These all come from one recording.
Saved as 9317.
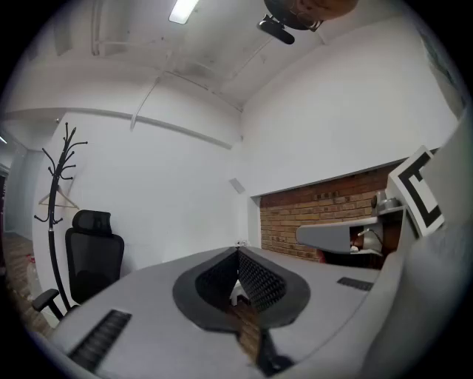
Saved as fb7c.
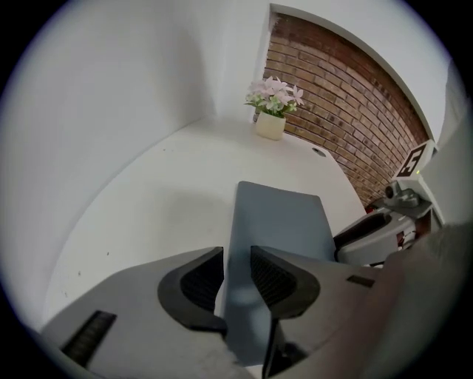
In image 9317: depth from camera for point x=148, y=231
0.829 meters
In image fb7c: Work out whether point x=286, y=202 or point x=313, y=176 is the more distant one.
point x=313, y=176
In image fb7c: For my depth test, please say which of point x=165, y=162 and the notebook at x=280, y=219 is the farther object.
point x=165, y=162
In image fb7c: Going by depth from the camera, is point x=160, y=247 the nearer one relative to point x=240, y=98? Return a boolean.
true
